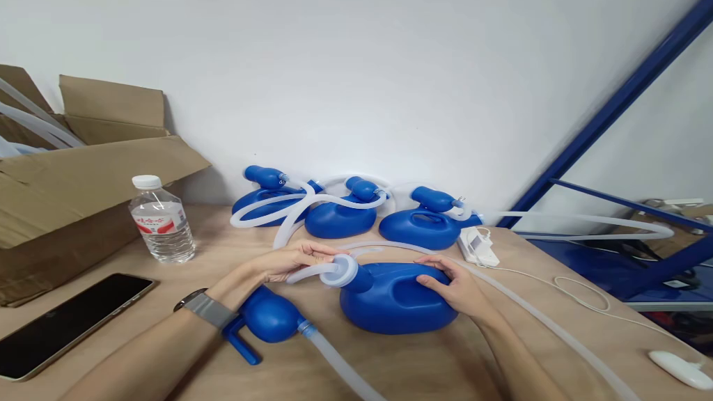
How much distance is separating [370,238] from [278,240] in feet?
1.101

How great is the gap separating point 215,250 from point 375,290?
35.9 centimetres

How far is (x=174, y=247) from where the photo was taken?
363mm

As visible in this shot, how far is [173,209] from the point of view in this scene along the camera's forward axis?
0.337 meters

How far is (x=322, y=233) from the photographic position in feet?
1.861

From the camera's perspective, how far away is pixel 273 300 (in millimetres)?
298

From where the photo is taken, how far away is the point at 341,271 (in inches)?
11.30

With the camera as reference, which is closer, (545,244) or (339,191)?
(339,191)

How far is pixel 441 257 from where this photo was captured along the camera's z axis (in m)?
0.357

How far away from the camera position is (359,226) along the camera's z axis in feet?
1.969

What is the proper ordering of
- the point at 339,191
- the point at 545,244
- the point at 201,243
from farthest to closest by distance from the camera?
the point at 545,244 → the point at 339,191 → the point at 201,243

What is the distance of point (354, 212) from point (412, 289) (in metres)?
0.298

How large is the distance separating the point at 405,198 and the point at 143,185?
655 mm

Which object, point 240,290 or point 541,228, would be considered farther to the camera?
point 541,228

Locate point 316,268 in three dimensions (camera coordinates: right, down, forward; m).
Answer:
(-0.058, 0.132, 0.303)

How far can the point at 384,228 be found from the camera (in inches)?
24.77

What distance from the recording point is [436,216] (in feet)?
1.929

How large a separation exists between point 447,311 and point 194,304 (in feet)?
1.184

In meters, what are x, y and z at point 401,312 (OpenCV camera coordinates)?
(0.066, 0.220, 0.311)

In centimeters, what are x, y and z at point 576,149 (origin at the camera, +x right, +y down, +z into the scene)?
(64.4, -19.6, 70.7)

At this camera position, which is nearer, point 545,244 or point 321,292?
point 321,292

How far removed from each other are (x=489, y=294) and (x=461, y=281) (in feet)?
0.713

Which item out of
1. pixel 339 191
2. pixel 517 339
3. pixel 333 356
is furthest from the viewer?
pixel 339 191
